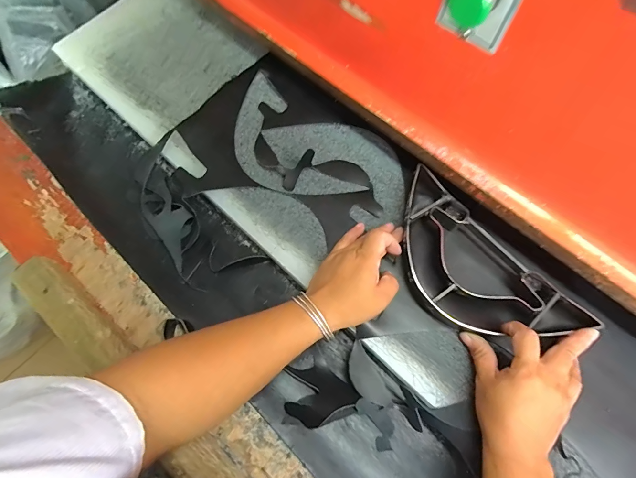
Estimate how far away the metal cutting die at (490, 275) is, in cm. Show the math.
Edge pixels: (416, 167), (601, 329)
Real span ≈ 29.4 cm
Apparent span = sqrt((601 - 416)^2 + (329 - 167)^2) = 246 px
Focal length ≈ 350 px
Distance = focal length * real span / apparent span = 350 * 29.4 / 246 = 41.8 cm
